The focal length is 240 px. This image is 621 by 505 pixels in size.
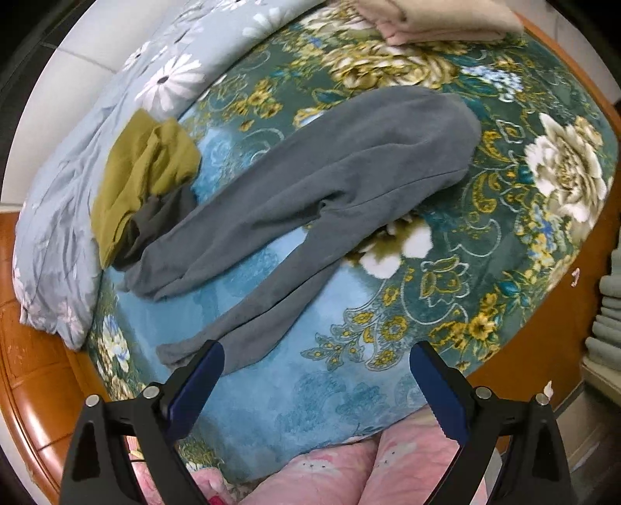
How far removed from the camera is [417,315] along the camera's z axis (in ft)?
1.037

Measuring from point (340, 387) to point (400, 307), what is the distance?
16.3 cm

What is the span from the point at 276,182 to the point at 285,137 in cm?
8.4

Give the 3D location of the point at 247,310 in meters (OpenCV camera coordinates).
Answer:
(-0.106, 0.067, 0.386)

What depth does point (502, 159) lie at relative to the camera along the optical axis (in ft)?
0.829

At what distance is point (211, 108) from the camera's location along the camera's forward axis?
0.405 m

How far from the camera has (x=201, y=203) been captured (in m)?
0.395

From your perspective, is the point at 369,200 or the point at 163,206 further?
the point at 163,206

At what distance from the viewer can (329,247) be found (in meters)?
0.337

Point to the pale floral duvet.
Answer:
(65, 194)

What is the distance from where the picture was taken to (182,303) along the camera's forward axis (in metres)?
0.440

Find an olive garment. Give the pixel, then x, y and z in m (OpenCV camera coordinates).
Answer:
(143,171), at (-0.337, -0.199, 0.361)

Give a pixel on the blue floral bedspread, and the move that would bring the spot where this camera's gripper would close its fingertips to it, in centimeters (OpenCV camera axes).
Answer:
(388, 368), offset (11.6, 11.4, 20.3)

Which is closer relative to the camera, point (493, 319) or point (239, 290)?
point (493, 319)

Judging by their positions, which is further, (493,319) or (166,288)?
(166,288)

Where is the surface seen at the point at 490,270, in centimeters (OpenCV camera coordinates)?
(26.1, 0.0, 27.8)

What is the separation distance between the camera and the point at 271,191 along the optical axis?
36.6cm

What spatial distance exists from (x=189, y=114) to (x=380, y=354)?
2.105ft

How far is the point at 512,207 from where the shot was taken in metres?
0.257

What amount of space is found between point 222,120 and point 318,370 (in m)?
0.509
